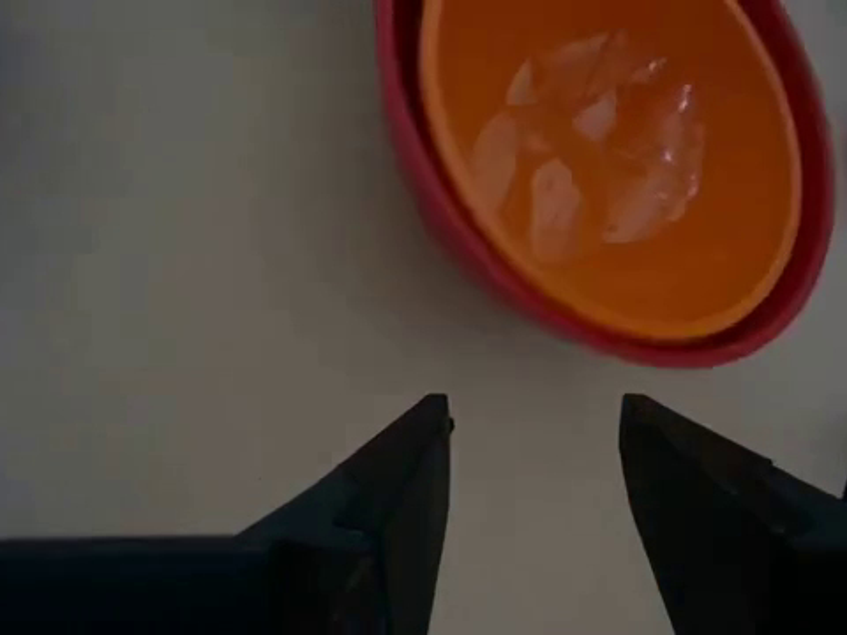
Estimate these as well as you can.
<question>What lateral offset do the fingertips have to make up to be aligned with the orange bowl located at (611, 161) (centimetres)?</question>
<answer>right by 5</answer>
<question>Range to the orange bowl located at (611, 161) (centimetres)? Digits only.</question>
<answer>31</answer>
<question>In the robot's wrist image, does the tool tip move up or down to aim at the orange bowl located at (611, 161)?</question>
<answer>up</answer>
